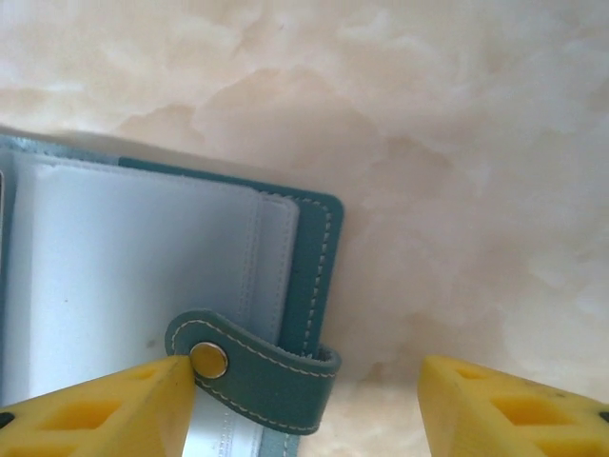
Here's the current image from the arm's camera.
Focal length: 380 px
How long would a straight line from the spot at pixel (95, 192) to the spot at pixel (215, 83) be (cm)? Round it. Answer: 4 cm
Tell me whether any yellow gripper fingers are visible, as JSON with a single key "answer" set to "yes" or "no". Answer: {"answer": "yes"}
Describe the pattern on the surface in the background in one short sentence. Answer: It has a beige, marble-like pattern with cloudy patches.
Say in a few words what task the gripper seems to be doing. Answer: Handling a wallet's strap
